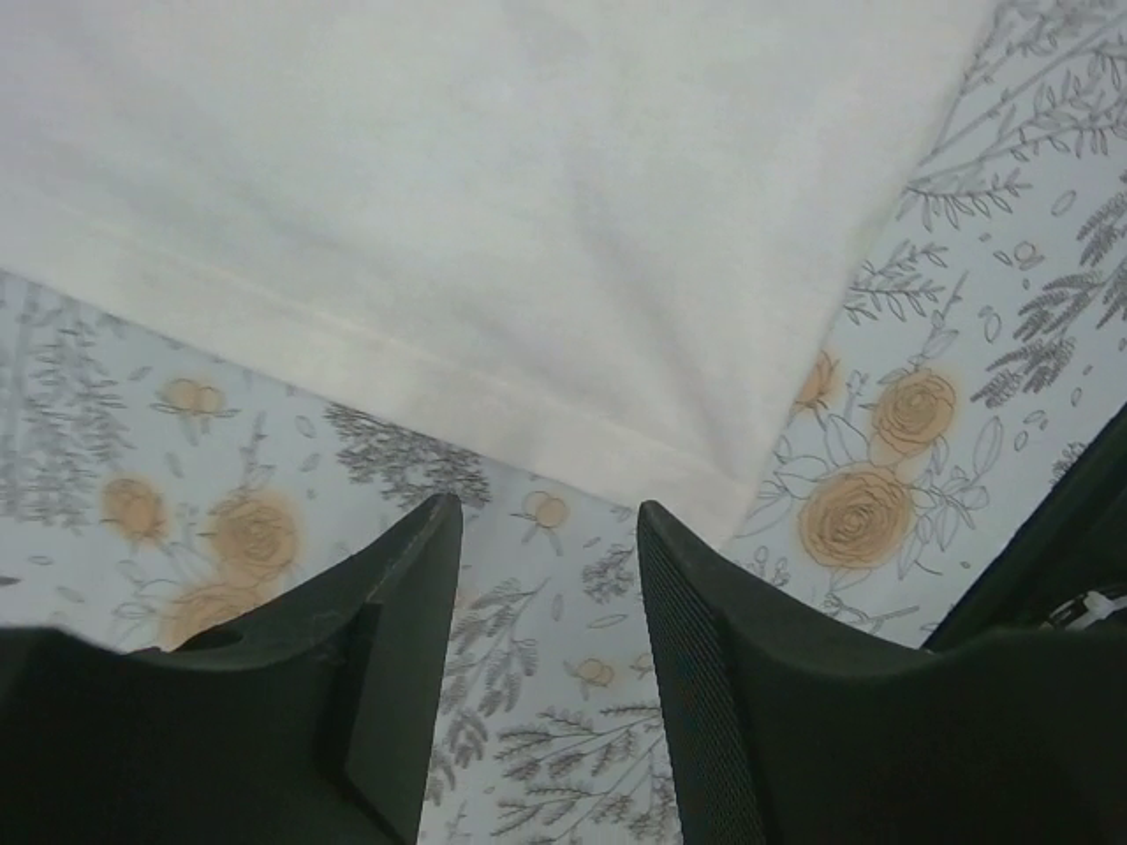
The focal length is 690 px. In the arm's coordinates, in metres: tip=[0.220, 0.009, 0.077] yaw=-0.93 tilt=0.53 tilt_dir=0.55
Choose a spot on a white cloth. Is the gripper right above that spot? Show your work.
White cloth: pixel (546, 233)
Spot straight below the gripper: (534, 407)
Offset right in the image ≈ 0.004 m
Offset up in the image ≈ 0.053 m
Image right, in the arm's axes = (cos(yaw), sin(yaw)) = (cos(-0.93), sin(-0.93)) = (0.598, -0.802)
Image up, in the arm's axes = (-sin(yaw), cos(yaw)) = (0.802, 0.598)
Move = offset right · image right + offset up · image up = 0.004 · (0.598, -0.802) + 0.053 · (0.802, 0.598) = (0.045, 0.028) m
Target = tip + move = (0.220, 0.009) + (0.045, 0.028) = (0.265, 0.037) m
Distance to move = √(0.045² + 0.028²) = 0.053 m
Lined up (within 0.02 m)? 0.053 ≥ 0.02, so no
